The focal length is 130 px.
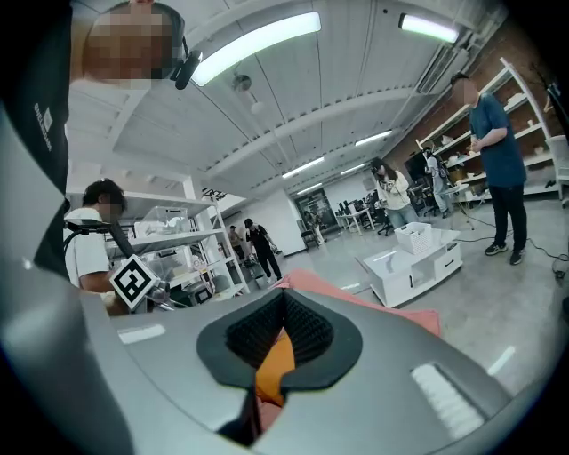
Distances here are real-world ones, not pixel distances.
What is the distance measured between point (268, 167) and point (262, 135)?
1.348 meters

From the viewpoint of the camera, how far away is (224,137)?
1.956 metres

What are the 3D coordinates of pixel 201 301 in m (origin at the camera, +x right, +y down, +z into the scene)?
(-0.931, 0.894, 1.235)

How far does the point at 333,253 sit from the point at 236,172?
334.3cm

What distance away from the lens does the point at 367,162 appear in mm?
4543

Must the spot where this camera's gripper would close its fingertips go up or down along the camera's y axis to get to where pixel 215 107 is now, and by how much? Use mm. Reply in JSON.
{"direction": "up", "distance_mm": 1571}

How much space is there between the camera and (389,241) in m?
2.500

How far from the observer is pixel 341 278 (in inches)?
81.52

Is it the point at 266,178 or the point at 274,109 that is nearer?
the point at 274,109

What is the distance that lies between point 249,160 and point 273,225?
2565mm

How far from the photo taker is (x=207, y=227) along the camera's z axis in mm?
2131

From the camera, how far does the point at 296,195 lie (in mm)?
5000

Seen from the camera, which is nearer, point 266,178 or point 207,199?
point 207,199

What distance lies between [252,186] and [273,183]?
2.401 ft

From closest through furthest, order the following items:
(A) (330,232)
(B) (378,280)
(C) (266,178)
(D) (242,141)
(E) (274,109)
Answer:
1. (B) (378,280)
2. (E) (274,109)
3. (D) (242,141)
4. (C) (266,178)
5. (A) (330,232)

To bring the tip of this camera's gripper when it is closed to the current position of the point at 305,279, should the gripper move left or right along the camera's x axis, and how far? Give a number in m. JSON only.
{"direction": "right", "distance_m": 0.114}

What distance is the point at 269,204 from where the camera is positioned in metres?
4.944

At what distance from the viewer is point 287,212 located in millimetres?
4816

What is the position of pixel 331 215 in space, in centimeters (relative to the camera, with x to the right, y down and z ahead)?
(169.7, -23.3, 477.0)

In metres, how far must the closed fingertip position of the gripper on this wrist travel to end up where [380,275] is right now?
1.276

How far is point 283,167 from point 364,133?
8.970ft

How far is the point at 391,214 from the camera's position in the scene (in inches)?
65.09

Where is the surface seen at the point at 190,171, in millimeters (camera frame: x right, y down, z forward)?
(-1773, -942, 2156)

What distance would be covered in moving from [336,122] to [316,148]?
0.999m

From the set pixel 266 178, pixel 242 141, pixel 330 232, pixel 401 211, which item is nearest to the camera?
pixel 401 211

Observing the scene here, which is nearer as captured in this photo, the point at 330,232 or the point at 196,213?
the point at 196,213

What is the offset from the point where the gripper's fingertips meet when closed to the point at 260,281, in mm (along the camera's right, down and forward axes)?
(-597, 1457, 3119)
